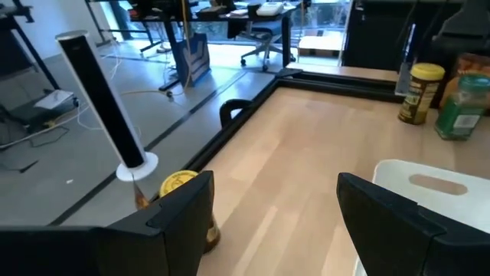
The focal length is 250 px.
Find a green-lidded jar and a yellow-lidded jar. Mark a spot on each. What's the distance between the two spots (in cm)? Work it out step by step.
Green-lidded jar: pixel (467, 103), depth ~ 39.5 cm
Yellow-lidded jar: pixel (427, 73), depth ~ 42.2 cm
Gap across the image ~ 7.2 cm
Depth gap = 42.2 - 39.5 = 2.7 cm
Distance = sqrt(gap across the image**2 + depth gap**2) = sqrt(7.2**2 + 2.7**2) = 7.7 cm
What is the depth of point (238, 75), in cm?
290.4
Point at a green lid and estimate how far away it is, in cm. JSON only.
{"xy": [473, 81], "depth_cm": 38.3}
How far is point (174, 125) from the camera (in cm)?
218.9
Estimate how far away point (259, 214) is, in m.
0.362
